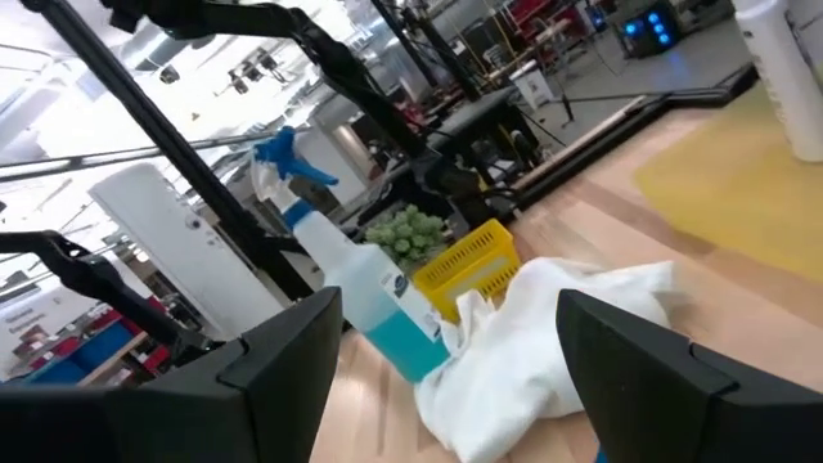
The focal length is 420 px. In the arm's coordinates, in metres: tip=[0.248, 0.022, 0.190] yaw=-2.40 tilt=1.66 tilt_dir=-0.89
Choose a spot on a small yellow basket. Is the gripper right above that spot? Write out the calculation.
Small yellow basket: pixel (479, 264)
Spot straight below the gripper: below the image
Gap right in the image: about -0.015 m
Gap up in the image: about 0.404 m
Image right, in the arm's axes = (cos(yaw), sin(yaw)) = (cos(-2.40), sin(-2.40)) = (-0.737, -0.675)
Image up, in the arm's axes = (-sin(yaw), cos(yaw)) = (0.675, -0.737)
Move = gap right * image right + gap up * image up = -0.015 * (-0.737, -0.675) + 0.404 * (0.675, -0.737) = (0.284, -0.288) m
New position = tip + move = (0.248, 0.022) + (0.284, -0.288) = (0.532, -0.266) m
Length of the move = sqrt(0.284^2 + (-0.288)^2) = 0.404 m
Lined up (within 0.02 m)? 0.404 >= 0.02, so no
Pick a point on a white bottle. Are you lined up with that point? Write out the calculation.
White bottle: pixel (785, 63)
Spot straight below the gripper: below the image
Gap right in the image: about 0.299 m
Gap up in the image: about 0.272 m
Image right, in the arm's axes = (cos(yaw), sin(yaw)) = (cos(-2.40), sin(-2.40)) = (-0.737, -0.675)
Image up, in the arm's axes = (-sin(yaw), cos(yaw)) = (0.675, -0.737)
Move = gap right * image right + gap up * image up = 0.299 * (-0.737, -0.675) + 0.272 * (0.675, -0.737) = (-0.037, -0.402) m
New position = tip + move = (0.248, 0.022) + (-0.037, -0.402) = (0.211, -0.380) m
Length of the move = sqrt((-0.037)^2 + (-0.402)^2) = 0.404 m
Lined up (within 0.02 m)? 0.404 >= 0.02, so no
